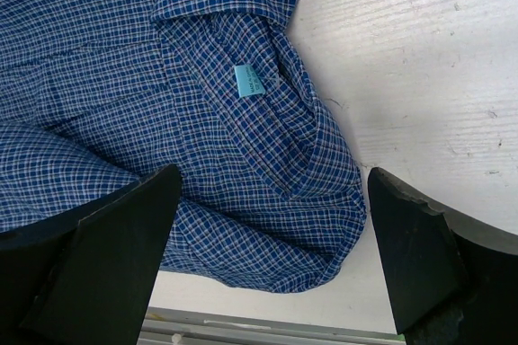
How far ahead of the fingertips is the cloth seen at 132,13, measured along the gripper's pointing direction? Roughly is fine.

0.16 metres

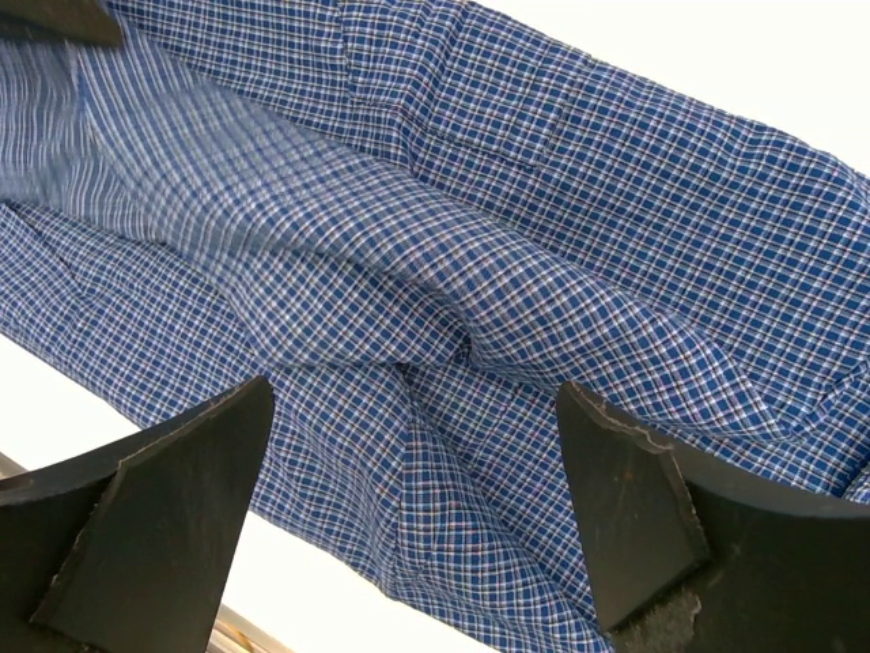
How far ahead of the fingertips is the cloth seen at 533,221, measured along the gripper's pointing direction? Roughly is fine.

0.12 metres

